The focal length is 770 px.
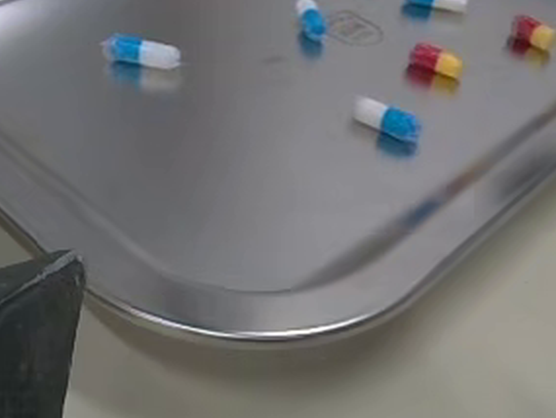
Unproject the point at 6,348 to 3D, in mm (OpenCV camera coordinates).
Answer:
(-26, 14, 75)

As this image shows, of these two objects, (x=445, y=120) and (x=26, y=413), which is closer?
(x=26, y=413)

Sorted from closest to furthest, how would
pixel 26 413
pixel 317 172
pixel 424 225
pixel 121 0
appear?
pixel 26 413
pixel 424 225
pixel 317 172
pixel 121 0

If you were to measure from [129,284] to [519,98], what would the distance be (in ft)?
0.527

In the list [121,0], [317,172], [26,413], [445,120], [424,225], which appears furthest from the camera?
[121,0]

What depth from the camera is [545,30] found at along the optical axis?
0.271 metres

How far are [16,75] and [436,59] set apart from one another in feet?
0.433

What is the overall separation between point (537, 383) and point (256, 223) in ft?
0.247

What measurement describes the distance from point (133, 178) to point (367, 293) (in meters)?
0.082

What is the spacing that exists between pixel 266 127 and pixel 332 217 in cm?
4.1

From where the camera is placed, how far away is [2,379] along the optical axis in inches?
2.90

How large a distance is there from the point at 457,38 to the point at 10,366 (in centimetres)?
23.5

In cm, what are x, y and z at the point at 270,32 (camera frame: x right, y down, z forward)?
(-0.3, -6.1, 26.6)

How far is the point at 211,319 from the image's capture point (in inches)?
5.35

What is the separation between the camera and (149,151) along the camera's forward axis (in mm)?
210

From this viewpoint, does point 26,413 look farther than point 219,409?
No

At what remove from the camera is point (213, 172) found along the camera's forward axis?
8.11 inches

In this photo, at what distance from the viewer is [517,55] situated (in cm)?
27.2

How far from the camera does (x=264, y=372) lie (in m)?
0.159

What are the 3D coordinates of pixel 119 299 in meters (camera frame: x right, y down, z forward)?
(-0.028, 0.016, 0.138)

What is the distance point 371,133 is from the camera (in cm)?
22.7

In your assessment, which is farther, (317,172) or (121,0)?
(121,0)

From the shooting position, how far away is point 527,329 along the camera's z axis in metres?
0.176
